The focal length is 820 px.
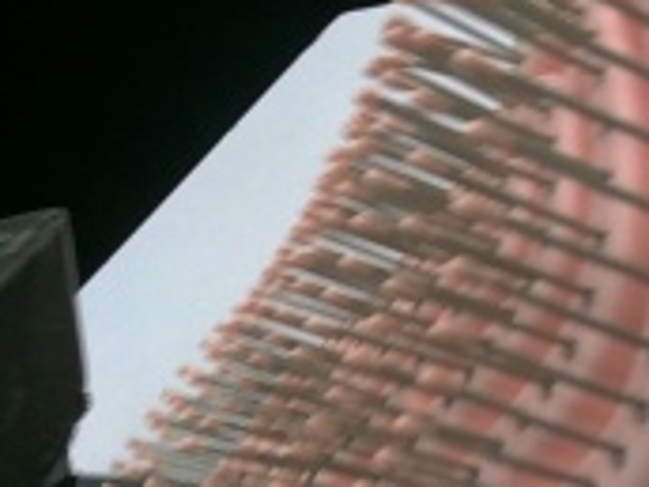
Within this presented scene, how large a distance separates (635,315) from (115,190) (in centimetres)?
119.2

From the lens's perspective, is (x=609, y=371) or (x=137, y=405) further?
(x=137, y=405)

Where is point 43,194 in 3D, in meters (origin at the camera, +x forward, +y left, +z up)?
(1.167, 0.393, 0.068)

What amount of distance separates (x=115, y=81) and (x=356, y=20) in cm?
68.6

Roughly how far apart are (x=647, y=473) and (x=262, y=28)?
1.246 meters

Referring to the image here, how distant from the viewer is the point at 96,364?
17.03 inches

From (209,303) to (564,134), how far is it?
13.74 inches

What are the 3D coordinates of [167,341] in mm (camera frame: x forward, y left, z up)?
(407, 77, -49)

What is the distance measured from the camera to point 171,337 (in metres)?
0.407

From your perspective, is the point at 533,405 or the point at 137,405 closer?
the point at 533,405

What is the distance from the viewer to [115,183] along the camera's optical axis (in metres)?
1.206

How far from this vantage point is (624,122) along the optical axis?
6.4 cm

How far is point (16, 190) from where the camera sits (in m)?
1.151

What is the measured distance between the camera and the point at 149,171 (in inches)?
48.21

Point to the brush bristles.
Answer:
(405, 383)

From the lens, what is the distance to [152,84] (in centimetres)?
120.1

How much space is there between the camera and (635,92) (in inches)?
2.55
